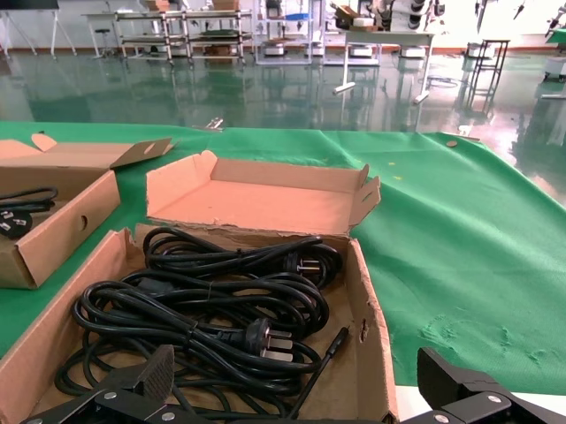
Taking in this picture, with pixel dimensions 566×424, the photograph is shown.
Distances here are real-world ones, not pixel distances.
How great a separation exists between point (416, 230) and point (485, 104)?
122.81 inches

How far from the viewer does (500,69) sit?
3703 mm

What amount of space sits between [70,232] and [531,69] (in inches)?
190.99

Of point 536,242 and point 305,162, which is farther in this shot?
point 305,162

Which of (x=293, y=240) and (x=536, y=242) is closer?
(x=293, y=240)

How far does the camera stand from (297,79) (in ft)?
12.280

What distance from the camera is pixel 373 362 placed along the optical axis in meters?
0.227

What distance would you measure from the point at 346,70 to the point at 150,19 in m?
2.896

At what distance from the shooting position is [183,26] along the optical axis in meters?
4.494

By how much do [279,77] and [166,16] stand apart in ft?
5.677

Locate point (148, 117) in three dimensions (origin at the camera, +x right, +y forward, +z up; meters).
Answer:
(-1.154, 2.913, 0.819)

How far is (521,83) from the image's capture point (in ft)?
11.224

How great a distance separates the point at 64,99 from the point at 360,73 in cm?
307.0

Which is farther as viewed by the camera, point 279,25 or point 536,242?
point 279,25

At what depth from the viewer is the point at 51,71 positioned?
171.49 inches

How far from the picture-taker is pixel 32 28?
5072 mm

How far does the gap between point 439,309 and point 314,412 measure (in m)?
0.153

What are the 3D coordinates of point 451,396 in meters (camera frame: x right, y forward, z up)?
(0.056, 0.116, -0.062)

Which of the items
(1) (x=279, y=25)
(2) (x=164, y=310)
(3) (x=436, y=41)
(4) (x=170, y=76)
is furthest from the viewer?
(1) (x=279, y=25)

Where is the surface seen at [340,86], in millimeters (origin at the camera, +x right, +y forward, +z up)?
(556, 3482, 1288)

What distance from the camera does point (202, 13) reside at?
4126mm

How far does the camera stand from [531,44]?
13.589 ft

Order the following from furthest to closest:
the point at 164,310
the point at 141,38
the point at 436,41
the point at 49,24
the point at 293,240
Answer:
the point at 49,24
the point at 141,38
the point at 436,41
the point at 293,240
the point at 164,310
